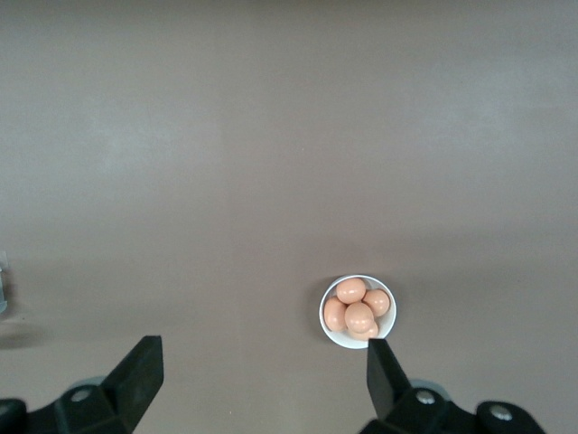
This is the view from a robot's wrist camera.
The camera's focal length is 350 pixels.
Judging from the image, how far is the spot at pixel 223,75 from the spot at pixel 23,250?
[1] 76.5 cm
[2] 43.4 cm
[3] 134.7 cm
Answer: [2] 43.4 cm
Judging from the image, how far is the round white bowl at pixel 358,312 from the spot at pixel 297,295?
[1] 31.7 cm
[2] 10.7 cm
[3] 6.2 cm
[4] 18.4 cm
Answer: [2] 10.7 cm
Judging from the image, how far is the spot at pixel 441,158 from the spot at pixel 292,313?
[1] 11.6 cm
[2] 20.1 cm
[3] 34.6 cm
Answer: [3] 34.6 cm
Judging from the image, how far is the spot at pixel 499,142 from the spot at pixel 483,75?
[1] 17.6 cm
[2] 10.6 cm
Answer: [2] 10.6 cm
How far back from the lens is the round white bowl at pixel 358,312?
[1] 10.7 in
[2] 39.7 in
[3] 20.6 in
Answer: [3] 20.6 in
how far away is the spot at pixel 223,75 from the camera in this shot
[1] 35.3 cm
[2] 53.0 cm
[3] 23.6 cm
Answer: [2] 53.0 cm
